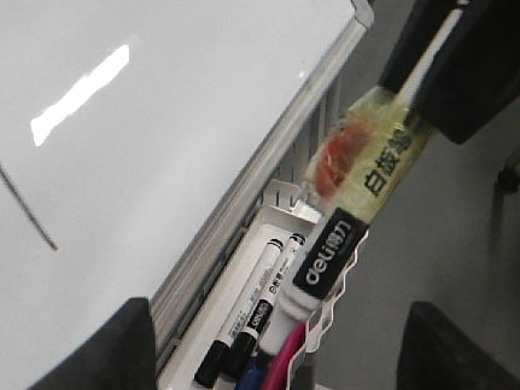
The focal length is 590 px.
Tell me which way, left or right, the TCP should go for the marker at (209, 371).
Pretty sure it's left.
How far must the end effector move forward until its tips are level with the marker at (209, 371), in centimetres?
26.9 centimetres from the fingertips.
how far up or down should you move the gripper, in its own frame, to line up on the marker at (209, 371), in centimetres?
It's 22.3 centimetres down.
